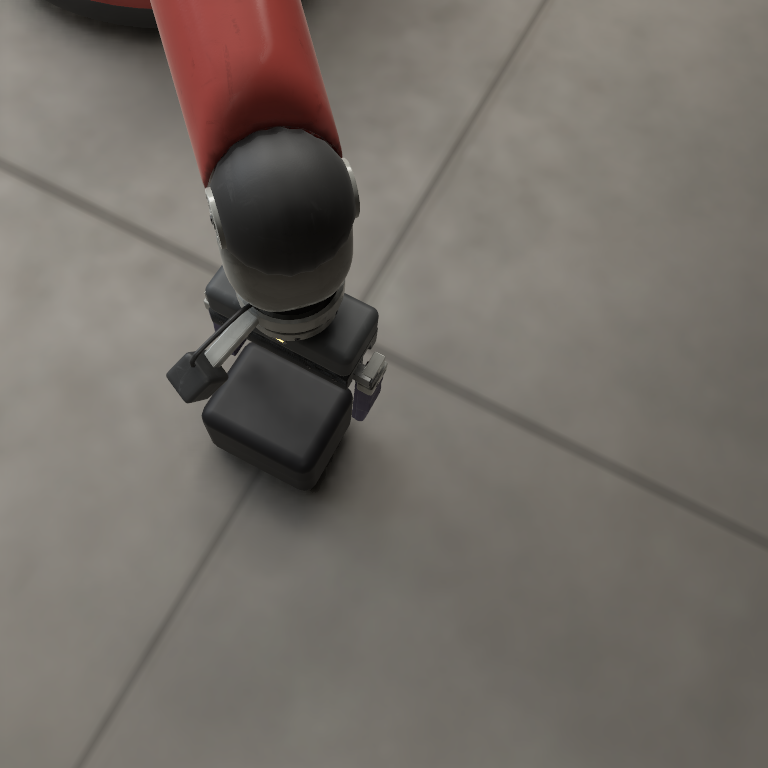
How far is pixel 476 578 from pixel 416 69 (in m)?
0.613

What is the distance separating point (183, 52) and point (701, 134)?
72.8cm

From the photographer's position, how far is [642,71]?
0.901 meters

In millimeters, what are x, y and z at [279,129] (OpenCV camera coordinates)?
(-52, -128, 354)

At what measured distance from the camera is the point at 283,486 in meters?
0.660

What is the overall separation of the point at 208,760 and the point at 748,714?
460 mm

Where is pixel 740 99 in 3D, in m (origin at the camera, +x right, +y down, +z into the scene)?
(0.451, -0.360, 0.894)

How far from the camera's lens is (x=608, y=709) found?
23.84 inches

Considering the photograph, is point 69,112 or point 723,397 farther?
point 69,112

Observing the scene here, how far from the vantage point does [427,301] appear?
29.43 inches

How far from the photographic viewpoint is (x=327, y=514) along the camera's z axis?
652 mm

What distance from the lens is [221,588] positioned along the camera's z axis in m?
0.620

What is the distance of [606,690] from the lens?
611 millimetres

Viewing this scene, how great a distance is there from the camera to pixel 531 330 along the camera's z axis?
0.743 m

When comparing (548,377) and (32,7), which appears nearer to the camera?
(548,377)

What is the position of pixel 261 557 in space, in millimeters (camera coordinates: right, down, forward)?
(-110, 156, 633)

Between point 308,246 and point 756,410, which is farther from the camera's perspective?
point 756,410

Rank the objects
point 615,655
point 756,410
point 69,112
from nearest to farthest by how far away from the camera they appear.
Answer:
point 615,655
point 756,410
point 69,112

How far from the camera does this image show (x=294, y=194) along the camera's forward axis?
34.1 cm

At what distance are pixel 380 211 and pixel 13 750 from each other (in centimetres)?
60.8

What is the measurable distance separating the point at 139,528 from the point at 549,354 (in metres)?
0.435

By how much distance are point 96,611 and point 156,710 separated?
98 millimetres

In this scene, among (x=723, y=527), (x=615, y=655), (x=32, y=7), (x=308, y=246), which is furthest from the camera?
(x=32, y=7)
